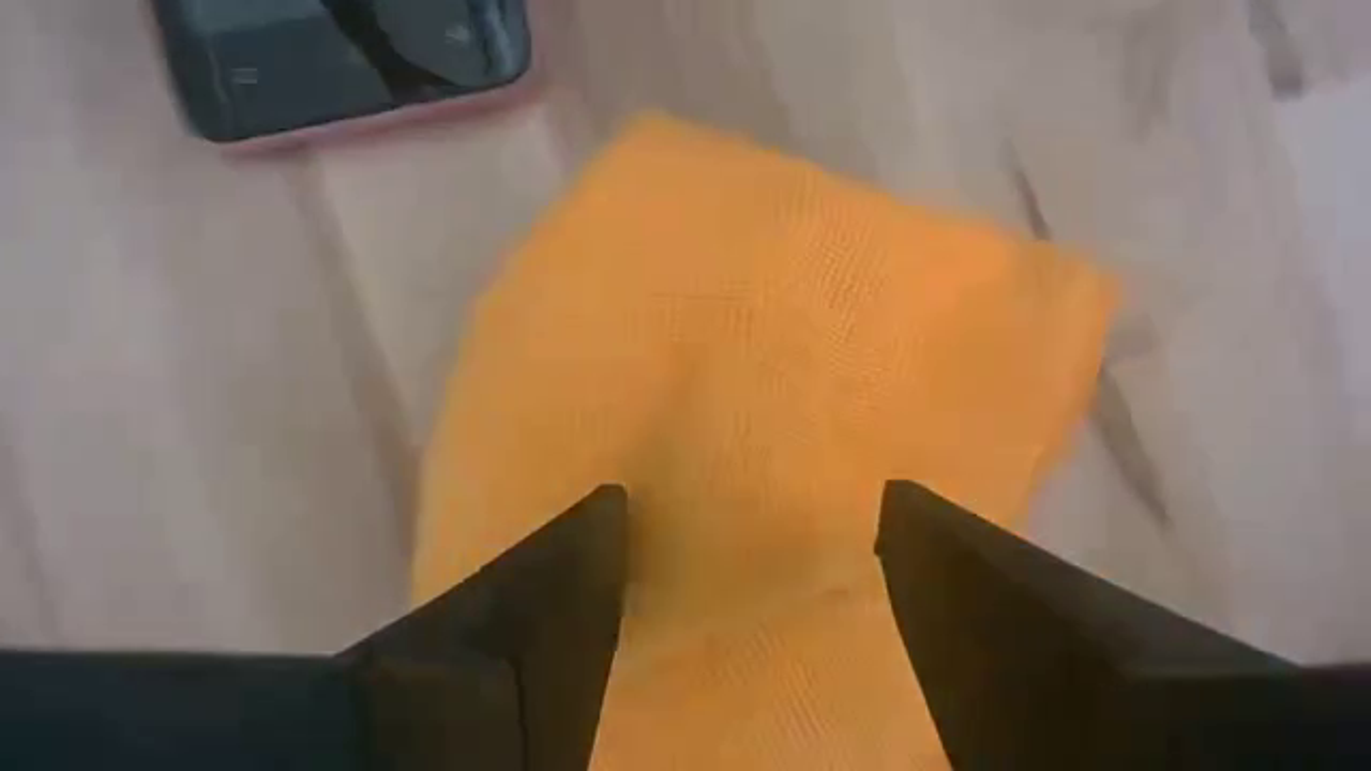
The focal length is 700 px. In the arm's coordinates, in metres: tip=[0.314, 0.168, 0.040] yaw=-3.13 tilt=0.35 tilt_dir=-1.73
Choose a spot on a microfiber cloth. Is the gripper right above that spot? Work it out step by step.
Microfiber cloth: at (748, 407)
Where the gripper would land: (743, 494)
Error right in the picture ≈ 0.001 m
Error up in the picture ≈ 0.015 m
Picture right, in the arm's axes = (cos(yaw), sin(yaw)) = (cos(-3.13), sin(-3.13)) = (-1.000, -0.012)
Picture up, in the arm's axes = (-sin(yaw), cos(yaw)) = (0.012, -1.000)
Move = error right × picture right + error up × picture up = 0.001 × (-1.000, -0.012) + 0.015 × (0.012, -1.000) = (-0.001, -0.015) m
New position = tip + move = (0.314, 0.168) + (-0.001, -0.015) = (0.313, 0.153) m
Distance to move = √((-0.001)² + (-0.015)²) = 0.015 m
Lined up (within 0.02 m)? 0.015 < 0.02, so yes
